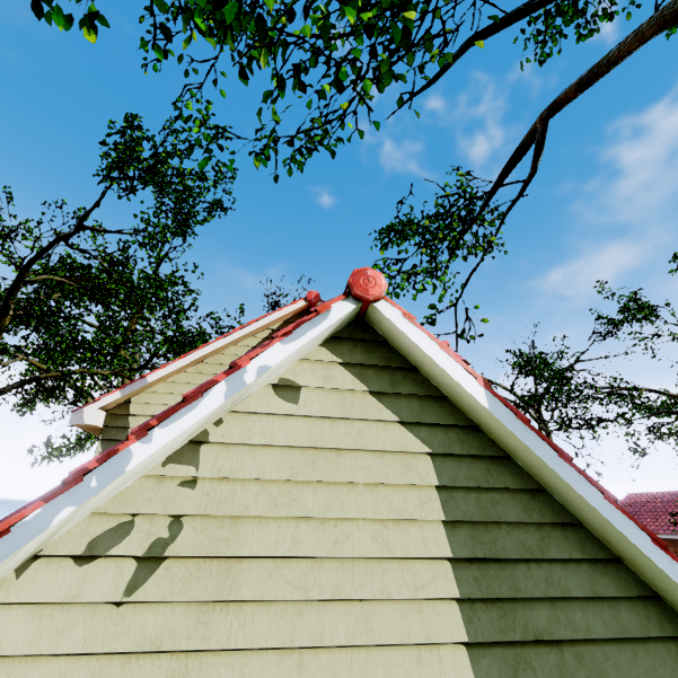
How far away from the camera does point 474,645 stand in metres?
2.51

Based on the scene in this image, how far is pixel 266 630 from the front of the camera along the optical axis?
2.35 m

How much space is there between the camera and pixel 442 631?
8.23ft

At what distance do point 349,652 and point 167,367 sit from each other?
659 cm

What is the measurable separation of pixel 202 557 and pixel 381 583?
1262 mm

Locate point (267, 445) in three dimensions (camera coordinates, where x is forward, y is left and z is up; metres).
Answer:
(2.83, 0.56, -0.84)

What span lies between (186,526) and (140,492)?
16.1 inches

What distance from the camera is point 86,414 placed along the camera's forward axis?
6976 mm

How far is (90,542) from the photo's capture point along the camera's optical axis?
7.80ft

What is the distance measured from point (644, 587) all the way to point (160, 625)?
3582mm

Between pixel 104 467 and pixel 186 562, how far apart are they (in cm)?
84

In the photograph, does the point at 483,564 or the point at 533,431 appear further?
the point at 533,431

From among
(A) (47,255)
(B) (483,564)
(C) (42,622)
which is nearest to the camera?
(C) (42,622)

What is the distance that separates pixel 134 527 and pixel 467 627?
2.41m

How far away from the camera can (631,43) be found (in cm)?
741

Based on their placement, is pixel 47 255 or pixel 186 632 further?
pixel 47 255

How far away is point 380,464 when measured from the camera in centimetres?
292

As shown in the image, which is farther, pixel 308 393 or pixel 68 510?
pixel 308 393

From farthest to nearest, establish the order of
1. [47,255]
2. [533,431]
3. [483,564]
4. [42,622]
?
[47,255]
[533,431]
[483,564]
[42,622]

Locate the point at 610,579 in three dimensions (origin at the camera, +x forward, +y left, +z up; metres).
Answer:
(2.85, -2.13, -1.89)

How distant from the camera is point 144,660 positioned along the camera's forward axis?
2.19m

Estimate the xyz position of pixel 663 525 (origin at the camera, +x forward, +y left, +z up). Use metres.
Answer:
(28.75, -25.69, -14.76)

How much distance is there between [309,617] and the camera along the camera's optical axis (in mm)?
2415
